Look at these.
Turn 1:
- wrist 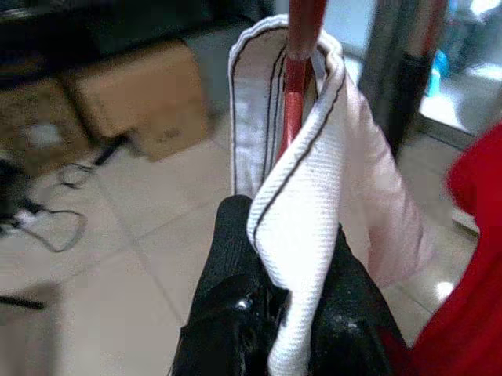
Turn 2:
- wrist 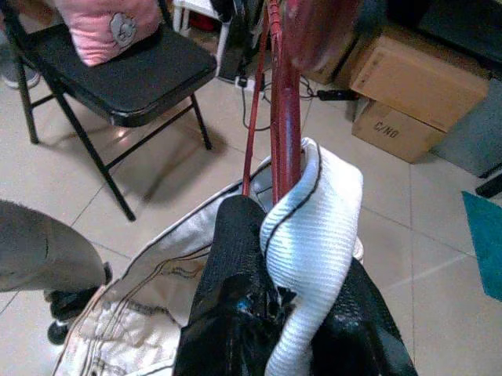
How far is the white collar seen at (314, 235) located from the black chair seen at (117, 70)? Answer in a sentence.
That's roughly 0.875 m.

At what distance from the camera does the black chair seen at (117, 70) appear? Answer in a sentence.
The depth is 0.803 m.

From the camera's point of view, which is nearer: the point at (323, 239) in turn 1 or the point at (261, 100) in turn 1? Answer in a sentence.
It's the point at (323, 239) in turn 1.

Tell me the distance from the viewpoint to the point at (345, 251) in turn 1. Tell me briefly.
0.068 m.

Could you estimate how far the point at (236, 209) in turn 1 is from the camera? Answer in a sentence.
It's about 0.079 m away.

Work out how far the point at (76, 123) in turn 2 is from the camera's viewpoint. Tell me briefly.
Close to 0.811 m.

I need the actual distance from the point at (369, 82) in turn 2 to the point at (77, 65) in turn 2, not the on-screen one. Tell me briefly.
Best guess: 1.020 m.

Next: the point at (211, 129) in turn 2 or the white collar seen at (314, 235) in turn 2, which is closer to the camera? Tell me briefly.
Going with the white collar seen at (314, 235) in turn 2.

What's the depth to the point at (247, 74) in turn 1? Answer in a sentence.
The camera is 0.119 m from the point at (247, 74) in turn 1.

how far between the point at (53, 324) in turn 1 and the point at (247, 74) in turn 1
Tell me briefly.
~1.087 m

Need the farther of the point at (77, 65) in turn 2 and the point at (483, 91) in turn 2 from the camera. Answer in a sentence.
It's the point at (483, 91) in turn 2.

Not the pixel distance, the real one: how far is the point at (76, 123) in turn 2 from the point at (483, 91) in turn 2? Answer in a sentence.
That's roughly 1.351 m.

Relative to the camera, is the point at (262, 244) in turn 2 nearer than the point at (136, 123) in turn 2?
Yes

